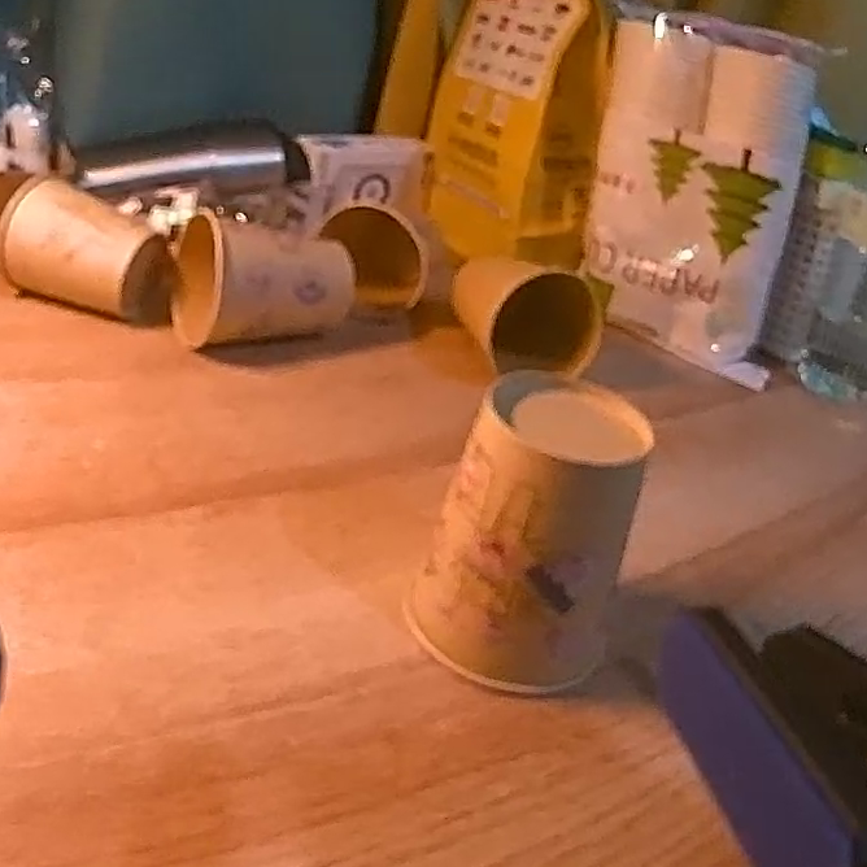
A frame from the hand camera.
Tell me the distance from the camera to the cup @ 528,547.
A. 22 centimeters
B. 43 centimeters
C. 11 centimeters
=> A. 22 centimeters
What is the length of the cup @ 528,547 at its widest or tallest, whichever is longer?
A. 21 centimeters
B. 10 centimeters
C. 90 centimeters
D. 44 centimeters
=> B. 10 centimeters
